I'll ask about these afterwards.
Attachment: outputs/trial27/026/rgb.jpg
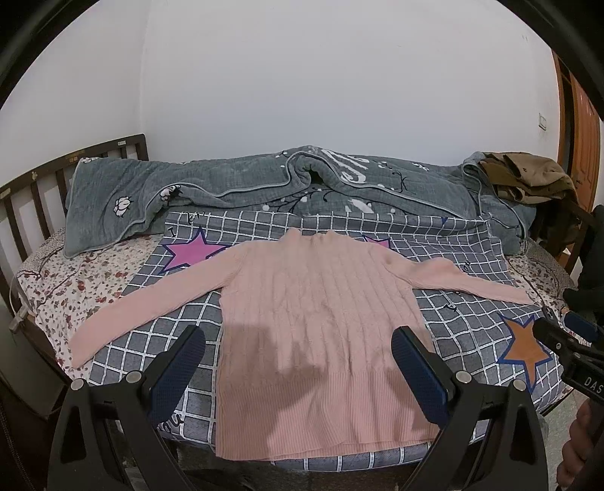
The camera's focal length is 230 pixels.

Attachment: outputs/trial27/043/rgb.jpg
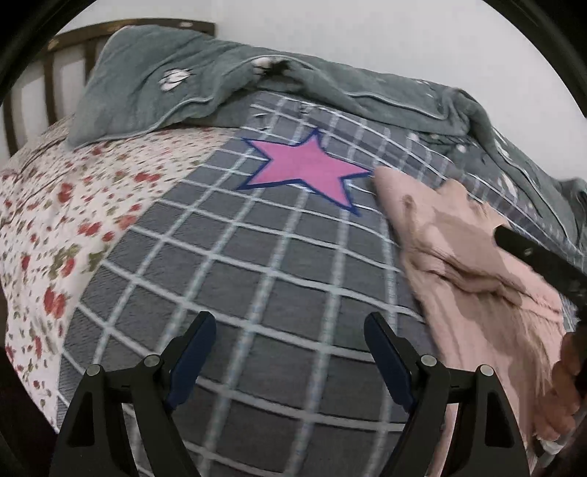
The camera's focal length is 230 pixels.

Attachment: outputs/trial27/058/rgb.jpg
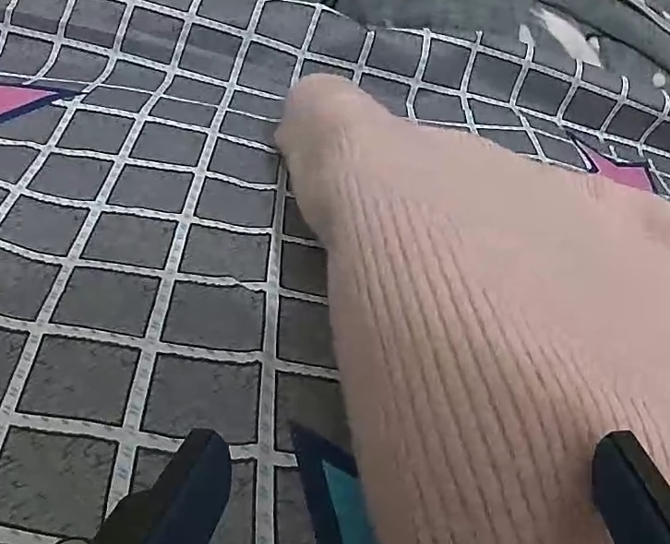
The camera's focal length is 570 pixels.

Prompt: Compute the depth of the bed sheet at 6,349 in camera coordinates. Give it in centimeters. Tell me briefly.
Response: Roughly 17.1 centimetres from the viewpoint.

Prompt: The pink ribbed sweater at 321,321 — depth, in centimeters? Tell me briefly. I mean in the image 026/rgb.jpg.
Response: 35.4 centimetres, roughly.

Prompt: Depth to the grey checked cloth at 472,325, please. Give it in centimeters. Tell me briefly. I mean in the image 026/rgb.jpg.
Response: Roughly 32.7 centimetres from the viewpoint.

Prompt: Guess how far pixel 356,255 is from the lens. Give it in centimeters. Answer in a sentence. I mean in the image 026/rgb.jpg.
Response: I'd say 53.4 centimetres.

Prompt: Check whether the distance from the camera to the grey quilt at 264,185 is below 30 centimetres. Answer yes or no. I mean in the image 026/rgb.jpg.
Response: No

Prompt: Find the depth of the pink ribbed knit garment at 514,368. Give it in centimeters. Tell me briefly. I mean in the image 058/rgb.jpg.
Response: 12.9 centimetres from the camera.

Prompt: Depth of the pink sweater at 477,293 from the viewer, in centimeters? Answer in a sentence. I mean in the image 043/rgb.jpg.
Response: I'd say 15.4 centimetres.

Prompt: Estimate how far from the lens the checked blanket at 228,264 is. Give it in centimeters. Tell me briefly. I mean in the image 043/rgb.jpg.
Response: Depth: 14.6 centimetres.

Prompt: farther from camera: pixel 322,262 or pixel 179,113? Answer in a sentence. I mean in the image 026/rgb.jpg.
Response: It would be pixel 179,113.

